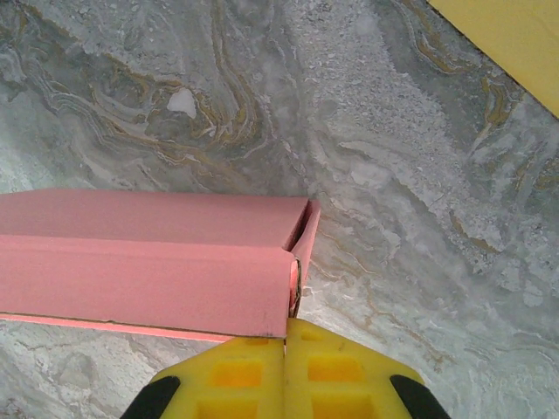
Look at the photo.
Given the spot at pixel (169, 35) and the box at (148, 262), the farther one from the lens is the spot at pixel (169, 35).
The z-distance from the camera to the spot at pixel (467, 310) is 21.6 cm.
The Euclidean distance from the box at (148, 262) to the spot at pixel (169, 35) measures 18.8 cm.
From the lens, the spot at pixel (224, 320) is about 9.2 cm away.
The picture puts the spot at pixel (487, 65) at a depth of 20.2 cm.
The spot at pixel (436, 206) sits 21.3 cm from the camera.
